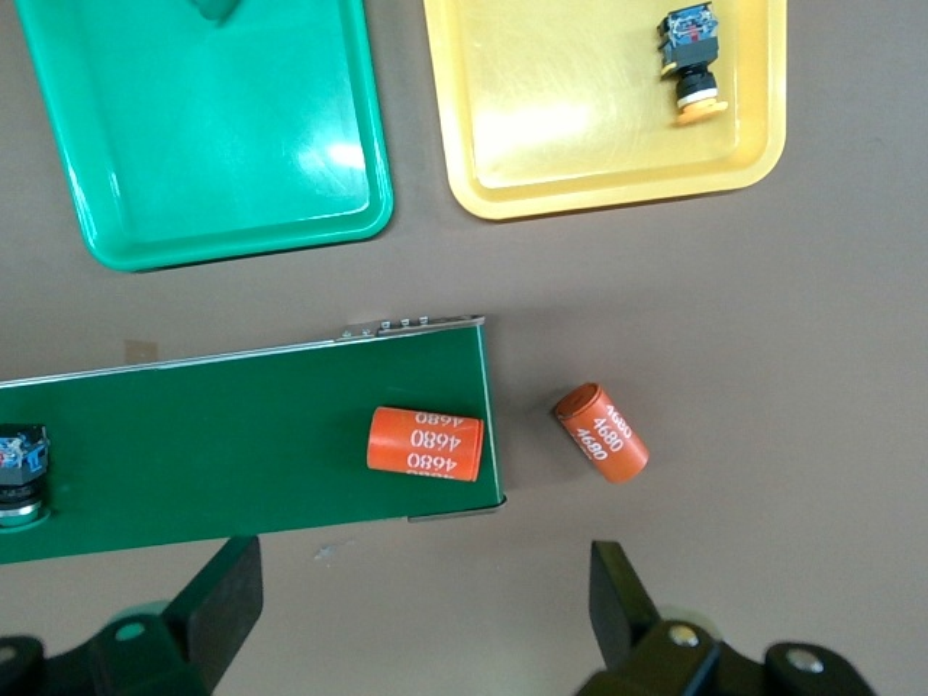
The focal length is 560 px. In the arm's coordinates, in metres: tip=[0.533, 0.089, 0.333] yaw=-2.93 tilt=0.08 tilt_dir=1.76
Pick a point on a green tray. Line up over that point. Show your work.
Green tray: at (226, 138)
Going straight down, the gripper lands at: (450, 359)
Gap right in the picture ≈ -0.182 m
Gap up in the picture ≈ 0.173 m
Picture right, in the arm's axes = (cos(yaw), sin(yaw)) = (cos(-2.93), sin(-2.93)) = (-0.978, -0.210)
Picture up, in the arm's axes = (-sin(yaw), cos(yaw)) = (0.210, -0.978)
Move = gap right × picture right + gap up × picture up = -0.182 × (-0.978, -0.210) + 0.173 × (0.210, -0.978) = (0.214, -0.131) m
New position = tip + move = (0.533, 0.089) + (0.214, -0.131) = (0.747, -0.042) m
Length of the move = √(0.214² + (-0.131)²) = 0.251 m
Already lined up (within 0.02 m)? 0.251 ≥ 0.02, so no
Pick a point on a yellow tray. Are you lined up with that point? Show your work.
Yellow tray: at (558, 108)
Going straight down, the gripper lands at: (450, 359)
Gap right in the picture ≈ 0.089 m
Gap up in the picture ≈ 0.195 m
Picture right, in the arm's axes = (cos(yaw), sin(yaw)) = (cos(-2.93), sin(-2.93)) = (-0.978, -0.210)
Picture up, in the arm's axes = (-sin(yaw), cos(yaw)) = (0.210, -0.978)
Move = gap right × picture right + gap up × picture up = 0.089 × (-0.978, -0.210) + 0.195 × (0.210, -0.978) = (-0.046, -0.209) m
New position = tip + move = (0.533, 0.089) + (-0.046, -0.209) = (0.487, -0.120) m
Length of the move = √((-0.046)² + (-0.209)²) = 0.214 m
Lined up (within 0.02 m)? 0.214 ≥ 0.02, so no
